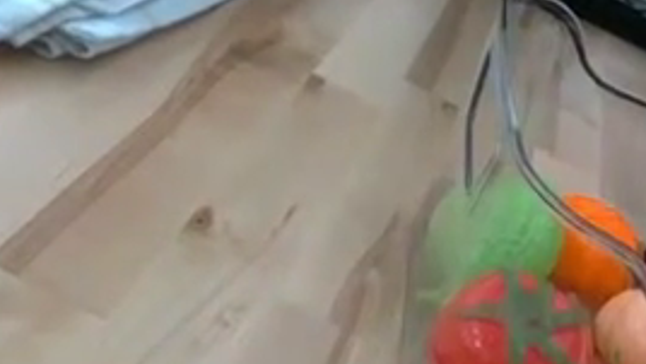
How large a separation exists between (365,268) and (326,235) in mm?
19

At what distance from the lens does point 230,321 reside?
0.24m

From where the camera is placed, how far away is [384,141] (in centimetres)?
33.9

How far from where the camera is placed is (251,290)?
9.99 inches

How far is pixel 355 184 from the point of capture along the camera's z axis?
310mm

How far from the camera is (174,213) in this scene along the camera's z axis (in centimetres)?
27.0

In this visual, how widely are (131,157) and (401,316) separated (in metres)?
0.11

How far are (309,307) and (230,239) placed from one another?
37 millimetres

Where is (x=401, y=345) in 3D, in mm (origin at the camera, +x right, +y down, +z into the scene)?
(26, 54, 254)

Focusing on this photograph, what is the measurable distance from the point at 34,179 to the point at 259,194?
0.08 m

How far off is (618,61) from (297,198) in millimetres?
370

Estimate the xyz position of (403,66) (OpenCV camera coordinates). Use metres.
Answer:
(0.040, -0.056, 0.393)

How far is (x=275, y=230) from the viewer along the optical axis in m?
0.28

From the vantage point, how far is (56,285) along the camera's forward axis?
0.23 meters

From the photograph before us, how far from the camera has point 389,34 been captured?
41.3 centimetres

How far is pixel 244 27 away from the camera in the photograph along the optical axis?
372 millimetres

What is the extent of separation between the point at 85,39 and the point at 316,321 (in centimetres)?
15.7

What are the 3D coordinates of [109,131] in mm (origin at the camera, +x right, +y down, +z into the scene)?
(-77, -18, 291)
